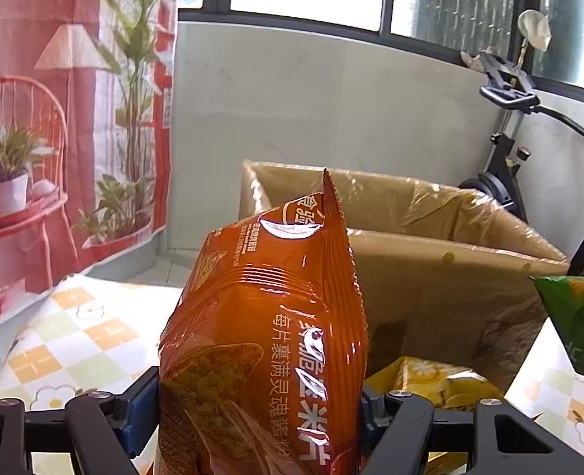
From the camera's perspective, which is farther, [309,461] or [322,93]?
[322,93]

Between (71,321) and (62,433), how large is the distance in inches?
17.93

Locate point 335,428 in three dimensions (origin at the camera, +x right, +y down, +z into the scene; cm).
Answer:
(1.2, 4.8, 9.9)

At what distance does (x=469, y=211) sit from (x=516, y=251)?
9.7 centimetres

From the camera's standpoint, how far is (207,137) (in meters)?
1.591

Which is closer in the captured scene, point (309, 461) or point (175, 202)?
point (309, 461)

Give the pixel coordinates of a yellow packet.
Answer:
(434, 379)

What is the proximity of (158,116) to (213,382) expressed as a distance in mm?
1368

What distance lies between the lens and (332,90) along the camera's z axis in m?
1.600

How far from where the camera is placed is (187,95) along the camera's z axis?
4.983 ft

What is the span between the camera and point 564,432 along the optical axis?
1.326ft

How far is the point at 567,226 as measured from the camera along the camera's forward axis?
131.9 centimetres

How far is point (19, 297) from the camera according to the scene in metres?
0.894

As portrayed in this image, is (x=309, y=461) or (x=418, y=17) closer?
(x=309, y=461)

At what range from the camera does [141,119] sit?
48.87 inches

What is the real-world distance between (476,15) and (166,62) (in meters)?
1.462

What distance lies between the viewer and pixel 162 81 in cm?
130.0

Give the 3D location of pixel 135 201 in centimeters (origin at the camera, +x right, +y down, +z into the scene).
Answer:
(-50.8, -12.5, 130.6)
